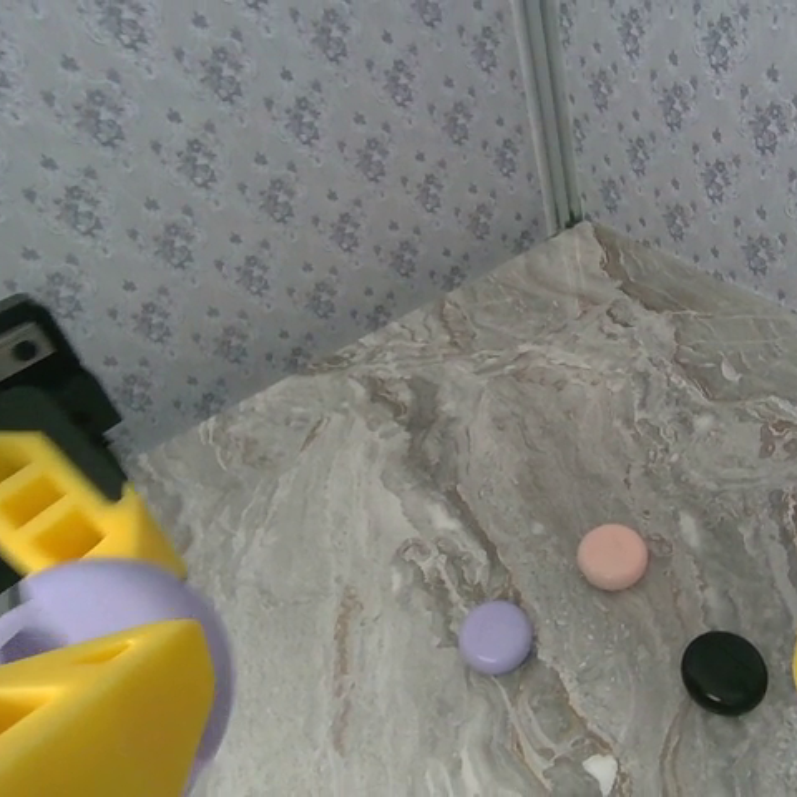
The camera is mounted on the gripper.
(1) gripper aperture needed for the pink puck located at [613, 552]?
Solution: 47 mm
(2) From this photo, how wide is the black puck located at [723, 668]?
Solution: 48 mm
(3) The pink puck located at [613, 552] is how far from the camera?
Solution: 456 mm
(4) what is distance of the black puck located at [723, 668] to the camera
Solution: 381 mm
